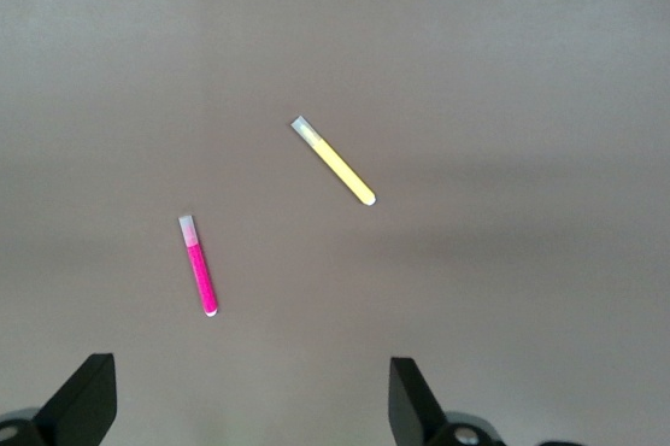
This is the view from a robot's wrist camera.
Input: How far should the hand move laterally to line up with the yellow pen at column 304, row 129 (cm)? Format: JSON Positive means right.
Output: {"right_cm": 3.3}
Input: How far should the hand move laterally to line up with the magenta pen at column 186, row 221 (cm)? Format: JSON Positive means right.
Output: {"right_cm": -10.6}
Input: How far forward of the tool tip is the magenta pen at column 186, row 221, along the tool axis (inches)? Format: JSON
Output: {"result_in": 15.6}
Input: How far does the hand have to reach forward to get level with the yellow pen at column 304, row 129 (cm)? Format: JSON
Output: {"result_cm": 37.3}
